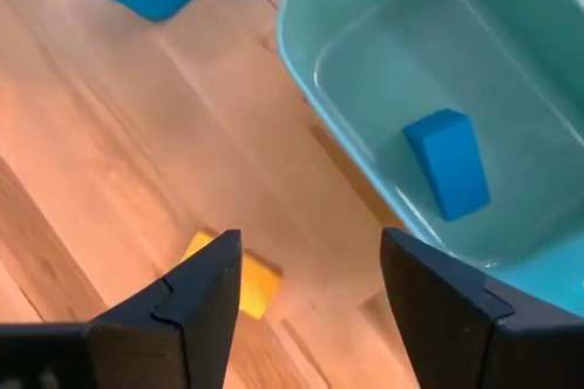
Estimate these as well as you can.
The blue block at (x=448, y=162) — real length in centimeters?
6.5 centimeters
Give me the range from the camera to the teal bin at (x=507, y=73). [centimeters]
24.1 centimeters
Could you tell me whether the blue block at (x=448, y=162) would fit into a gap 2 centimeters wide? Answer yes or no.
no
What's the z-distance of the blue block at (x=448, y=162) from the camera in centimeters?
22.5 centimeters
